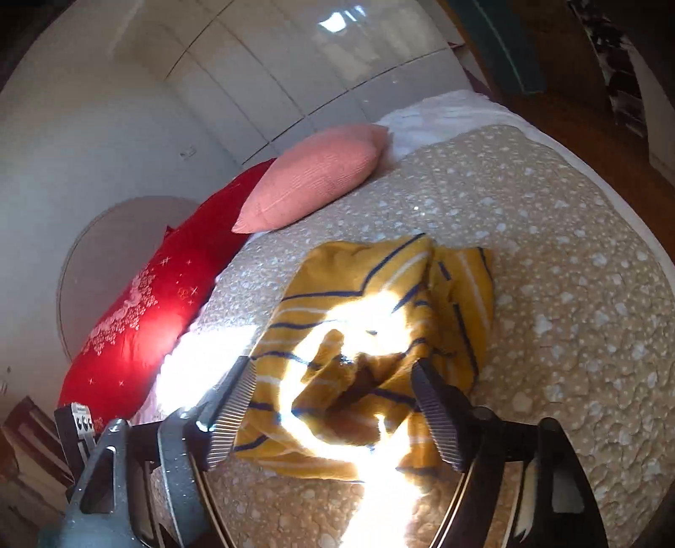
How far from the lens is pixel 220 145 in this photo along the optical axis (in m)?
2.06

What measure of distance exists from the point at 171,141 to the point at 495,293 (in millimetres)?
2394

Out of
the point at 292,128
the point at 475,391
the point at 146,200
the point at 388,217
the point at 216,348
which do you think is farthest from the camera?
the point at 292,128

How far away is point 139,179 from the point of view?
52.93 inches

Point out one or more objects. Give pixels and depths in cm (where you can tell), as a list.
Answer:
- sweater (380, 304)
- white wall (253, 84): 157.5 cm

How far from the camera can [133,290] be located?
59.3 cm

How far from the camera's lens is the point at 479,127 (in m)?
0.46

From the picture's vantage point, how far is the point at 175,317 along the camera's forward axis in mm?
635

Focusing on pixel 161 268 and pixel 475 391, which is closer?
pixel 475 391

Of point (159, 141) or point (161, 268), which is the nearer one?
point (161, 268)

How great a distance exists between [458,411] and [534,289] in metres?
0.19

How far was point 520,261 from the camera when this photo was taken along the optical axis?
0.706 ft

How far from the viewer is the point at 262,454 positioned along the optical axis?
19.5 centimetres

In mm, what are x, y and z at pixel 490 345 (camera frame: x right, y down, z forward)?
(135, 47, 189)

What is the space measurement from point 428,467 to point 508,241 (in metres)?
0.24

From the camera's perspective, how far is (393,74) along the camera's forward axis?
137.1cm

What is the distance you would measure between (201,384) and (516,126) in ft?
2.88

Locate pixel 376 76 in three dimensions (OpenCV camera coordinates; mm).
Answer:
(321, -1570, 1419)
